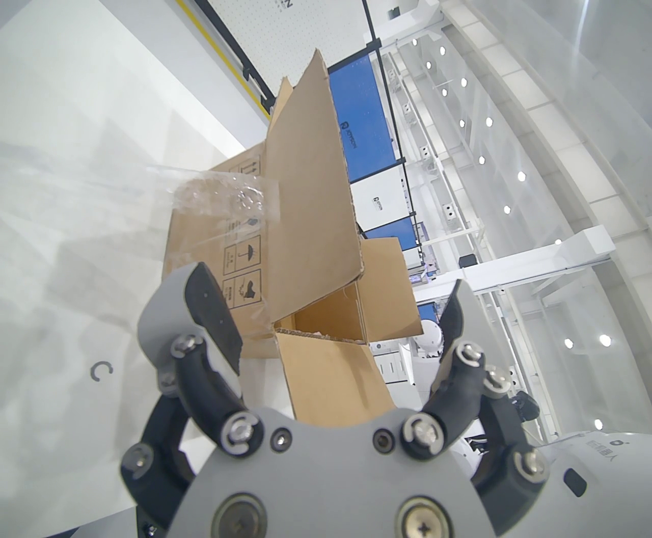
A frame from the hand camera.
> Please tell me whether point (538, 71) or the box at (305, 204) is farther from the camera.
point (538, 71)
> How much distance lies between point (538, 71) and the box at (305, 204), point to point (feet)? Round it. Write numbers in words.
twenty-two feet
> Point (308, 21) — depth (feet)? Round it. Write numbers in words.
six feet
